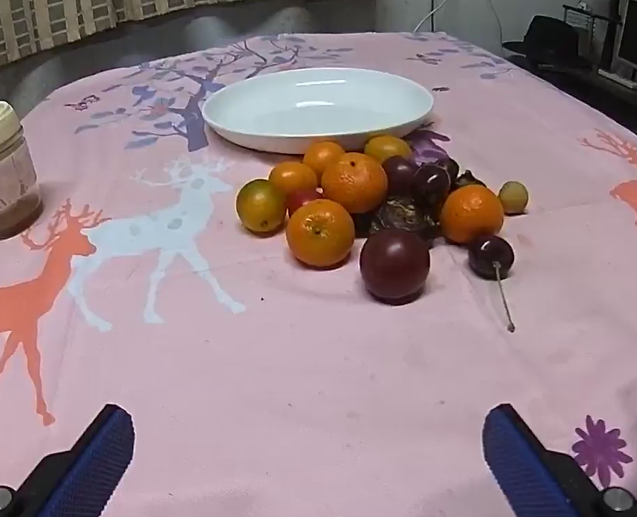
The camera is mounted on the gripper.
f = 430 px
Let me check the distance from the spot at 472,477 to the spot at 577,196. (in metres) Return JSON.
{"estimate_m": 0.294}
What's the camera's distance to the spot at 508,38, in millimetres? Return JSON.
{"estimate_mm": 1343}
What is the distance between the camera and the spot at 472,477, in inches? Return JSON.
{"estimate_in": 6.0}
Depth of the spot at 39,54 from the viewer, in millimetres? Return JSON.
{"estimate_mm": 1016}
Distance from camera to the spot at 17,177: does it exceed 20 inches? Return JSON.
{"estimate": false}
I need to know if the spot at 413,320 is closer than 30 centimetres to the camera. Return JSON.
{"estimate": true}
